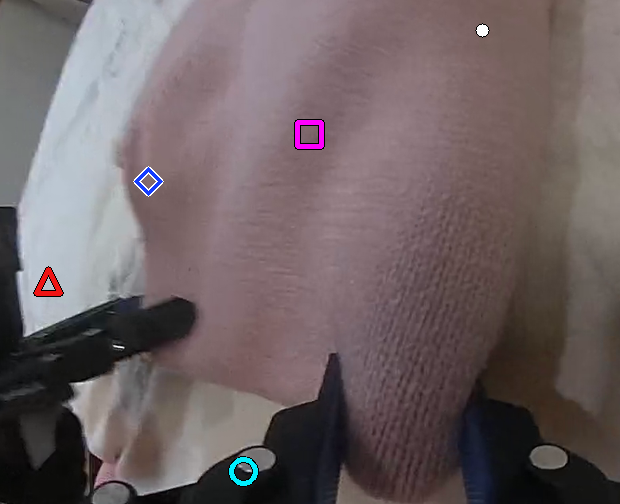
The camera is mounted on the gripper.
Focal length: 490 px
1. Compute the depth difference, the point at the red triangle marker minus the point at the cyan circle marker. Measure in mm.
587 millimeters.
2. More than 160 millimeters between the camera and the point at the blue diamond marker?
Yes.
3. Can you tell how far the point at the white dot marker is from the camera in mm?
117 millimeters.
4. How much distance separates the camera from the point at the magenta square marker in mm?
143 millimeters.
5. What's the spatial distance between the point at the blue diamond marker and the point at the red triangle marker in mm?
554 millimeters.
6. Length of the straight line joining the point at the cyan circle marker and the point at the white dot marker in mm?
119 millimeters.
